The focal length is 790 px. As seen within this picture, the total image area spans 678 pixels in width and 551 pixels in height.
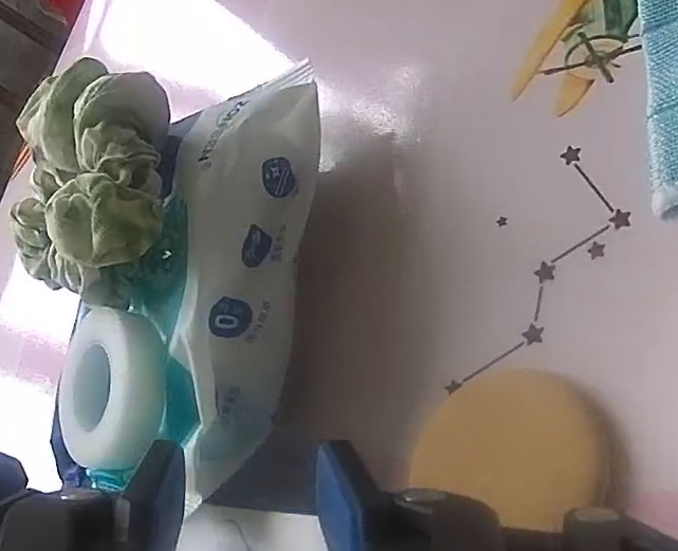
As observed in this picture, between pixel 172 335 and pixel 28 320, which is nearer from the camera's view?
pixel 172 335

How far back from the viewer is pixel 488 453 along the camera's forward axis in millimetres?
236

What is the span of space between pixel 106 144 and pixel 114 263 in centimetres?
4.3

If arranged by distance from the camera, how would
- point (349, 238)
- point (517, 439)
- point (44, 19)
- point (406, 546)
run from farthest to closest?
1. point (44, 19)
2. point (349, 238)
3. point (517, 439)
4. point (406, 546)

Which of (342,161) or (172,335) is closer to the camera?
(172,335)

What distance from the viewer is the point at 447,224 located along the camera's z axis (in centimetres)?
28.2

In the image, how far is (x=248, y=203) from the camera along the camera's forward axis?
0.267 metres

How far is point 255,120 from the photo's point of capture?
0.904 ft

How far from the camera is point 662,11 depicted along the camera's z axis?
22.7 cm

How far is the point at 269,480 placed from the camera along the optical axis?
28.9 cm

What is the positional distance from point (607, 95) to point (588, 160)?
0.024m

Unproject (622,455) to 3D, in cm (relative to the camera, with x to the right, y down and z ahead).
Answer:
(8.3, 5.1, 21.6)

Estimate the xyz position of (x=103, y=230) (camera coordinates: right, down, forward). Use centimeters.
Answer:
(-7.7, -1.5, 25.4)

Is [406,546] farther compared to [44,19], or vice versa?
[44,19]

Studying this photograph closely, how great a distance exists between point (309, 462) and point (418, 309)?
0.223ft

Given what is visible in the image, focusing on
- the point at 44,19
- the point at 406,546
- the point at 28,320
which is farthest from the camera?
the point at 44,19

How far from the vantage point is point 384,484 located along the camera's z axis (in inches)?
10.35

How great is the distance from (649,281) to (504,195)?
0.063 metres

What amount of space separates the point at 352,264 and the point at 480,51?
0.097 meters

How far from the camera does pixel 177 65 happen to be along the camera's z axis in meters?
0.426

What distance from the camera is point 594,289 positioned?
9.40 inches

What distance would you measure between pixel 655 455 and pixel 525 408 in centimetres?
4.3

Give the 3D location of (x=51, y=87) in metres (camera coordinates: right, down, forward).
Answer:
(-0.109, -0.073, 0.285)
